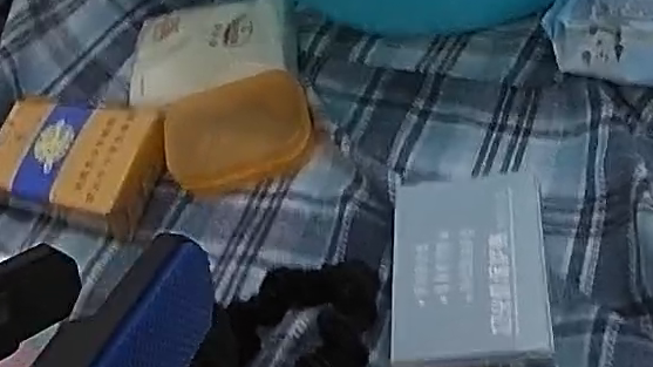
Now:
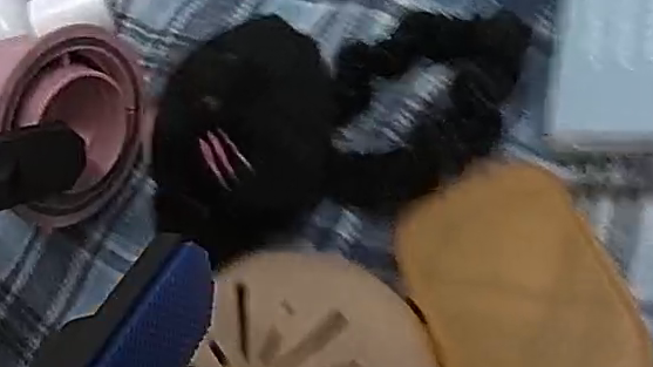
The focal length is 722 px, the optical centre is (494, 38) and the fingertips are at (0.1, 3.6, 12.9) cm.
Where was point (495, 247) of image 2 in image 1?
out of view
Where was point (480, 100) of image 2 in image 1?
[341, 334]
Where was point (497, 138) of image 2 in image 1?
[362, 363]
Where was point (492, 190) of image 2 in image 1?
out of view
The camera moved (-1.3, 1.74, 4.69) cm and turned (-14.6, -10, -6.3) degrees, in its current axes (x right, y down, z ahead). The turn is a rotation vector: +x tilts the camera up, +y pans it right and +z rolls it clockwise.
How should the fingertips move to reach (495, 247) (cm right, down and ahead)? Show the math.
Same point in image 1: out of view, so can't triangulate
Depth ≈ 14.4 cm
Right of the camera = (x - centre x) × depth / focal length = (495 - 494) × 14.4 / 722 = 0.0 cm
Down from the camera = (y - centre y) × depth / focal length = (247 - 38) × 14.4 / 722 = 4.2 cm
Offset = (right, down, depth) - fingertips = (0.0, 4.2, 14.4) - (0.1, 3.6, 12.9) = (-0.1, 0.6, 1.5) cm
Between the fingers? maybe
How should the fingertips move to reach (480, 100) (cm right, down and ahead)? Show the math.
Same point in image 1: (341, 334)
Lens distortion: too large to triangulate
Depth ≈ 17.2 cm
Right of the camera = (x - centre x) × depth / focal length = (480 - 494) × 17.2 / 722 = -0.3 cm
Down from the camera = (y - centre y) × depth / focal length = (100 - 38) × 17.2 / 722 = 1.5 cm
Offset = (right, down, depth) - fingertips = (-0.3, 1.5, 17.2) - (0.1, 3.6, 12.9) = (-0.4, -2.1, 4.3) cm
Between the fingers? no
